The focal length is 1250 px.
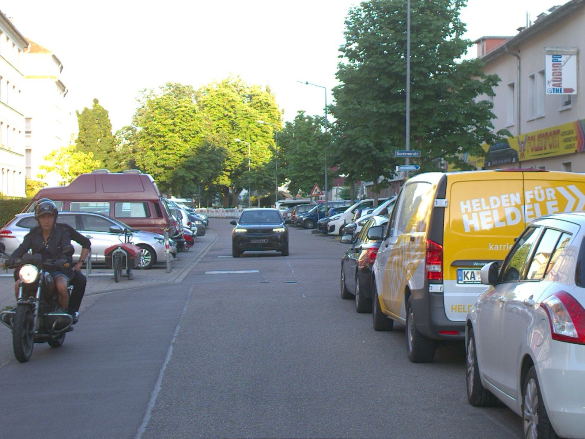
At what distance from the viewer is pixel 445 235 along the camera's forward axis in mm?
11393

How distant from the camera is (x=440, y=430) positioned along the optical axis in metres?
8.59

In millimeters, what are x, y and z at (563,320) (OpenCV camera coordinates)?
(1490, 553, 6905)

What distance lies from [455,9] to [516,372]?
3537 centimetres

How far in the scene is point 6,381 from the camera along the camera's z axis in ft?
37.5

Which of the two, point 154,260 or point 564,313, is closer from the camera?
point 564,313

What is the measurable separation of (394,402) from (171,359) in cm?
334

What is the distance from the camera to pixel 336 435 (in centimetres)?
835

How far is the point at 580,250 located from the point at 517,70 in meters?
45.9

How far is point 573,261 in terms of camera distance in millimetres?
7023

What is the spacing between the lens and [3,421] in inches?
357

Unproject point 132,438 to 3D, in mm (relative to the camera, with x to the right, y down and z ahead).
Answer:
(-1034, 1409, 8111)

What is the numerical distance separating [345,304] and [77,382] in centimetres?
903

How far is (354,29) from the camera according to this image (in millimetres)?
42830

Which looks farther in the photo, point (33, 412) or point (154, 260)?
point (154, 260)

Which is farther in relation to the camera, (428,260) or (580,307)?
(428,260)

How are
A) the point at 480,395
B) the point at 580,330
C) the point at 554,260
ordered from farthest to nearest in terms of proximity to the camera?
the point at 480,395 → the point at 554,260 → the point at 580,330

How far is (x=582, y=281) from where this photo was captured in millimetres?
7006

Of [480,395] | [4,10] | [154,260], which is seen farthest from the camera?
[4,10]

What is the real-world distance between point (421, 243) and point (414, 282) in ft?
1.79

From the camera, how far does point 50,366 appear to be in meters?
12.5

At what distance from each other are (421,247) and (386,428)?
363cm

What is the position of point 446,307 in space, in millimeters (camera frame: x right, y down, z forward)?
(1389, 788, 11306)
